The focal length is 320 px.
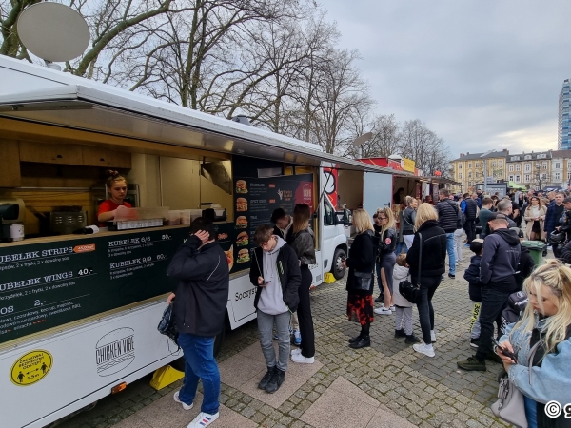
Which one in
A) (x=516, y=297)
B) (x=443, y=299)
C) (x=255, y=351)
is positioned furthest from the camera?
(x=443, y=299)

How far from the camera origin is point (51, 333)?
242 cm

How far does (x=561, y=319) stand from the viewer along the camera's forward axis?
1575 millimetres

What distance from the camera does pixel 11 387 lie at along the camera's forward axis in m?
2.17

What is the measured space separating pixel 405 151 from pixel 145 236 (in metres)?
47.7

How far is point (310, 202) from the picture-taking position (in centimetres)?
566

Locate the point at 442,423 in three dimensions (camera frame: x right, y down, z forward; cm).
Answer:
(137, 183, 272)

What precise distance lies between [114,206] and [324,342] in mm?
3098

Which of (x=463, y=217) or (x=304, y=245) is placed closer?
(x=304, y=245)

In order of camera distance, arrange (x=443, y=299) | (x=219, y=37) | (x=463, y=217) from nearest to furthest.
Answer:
(x=443, y=299) → (x=463, y=217) → (x=219, y=37)

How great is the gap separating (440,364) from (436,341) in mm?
587

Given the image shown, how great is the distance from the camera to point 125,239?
2.97 meters

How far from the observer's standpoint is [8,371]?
2157 millimetres

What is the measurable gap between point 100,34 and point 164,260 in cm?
1107

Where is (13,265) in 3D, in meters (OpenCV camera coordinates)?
(-1.88, 0.36, 2.26)

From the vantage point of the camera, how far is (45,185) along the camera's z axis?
3.60m

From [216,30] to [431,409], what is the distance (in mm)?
13198

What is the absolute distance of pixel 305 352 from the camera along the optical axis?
3.70 meters

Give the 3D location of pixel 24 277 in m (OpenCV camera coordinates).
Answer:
(-1.85, 0.45, 2.32)

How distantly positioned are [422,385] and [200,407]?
223 cm

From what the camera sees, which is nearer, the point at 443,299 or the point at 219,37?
the point at 443,299

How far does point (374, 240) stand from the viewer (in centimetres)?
391
